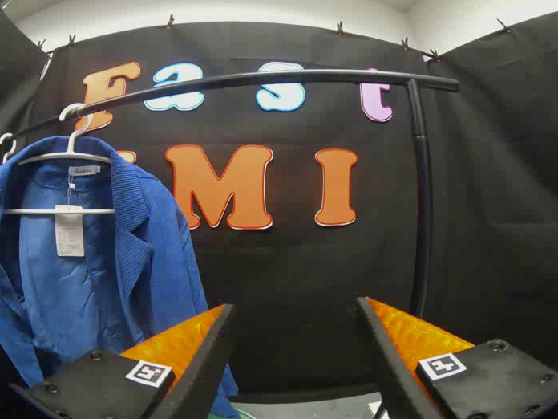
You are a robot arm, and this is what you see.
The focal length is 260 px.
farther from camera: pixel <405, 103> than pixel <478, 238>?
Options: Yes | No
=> Yes
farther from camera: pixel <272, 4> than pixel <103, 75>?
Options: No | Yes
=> Yes
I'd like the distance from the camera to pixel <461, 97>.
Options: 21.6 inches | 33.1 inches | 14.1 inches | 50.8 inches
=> 33.1 inches
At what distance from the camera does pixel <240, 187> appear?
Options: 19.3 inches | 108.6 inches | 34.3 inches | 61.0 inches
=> 34.3 inches
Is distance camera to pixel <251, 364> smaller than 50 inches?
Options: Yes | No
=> Yes
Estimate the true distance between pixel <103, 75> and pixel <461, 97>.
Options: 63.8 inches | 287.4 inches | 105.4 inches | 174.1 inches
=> 63.8 inches
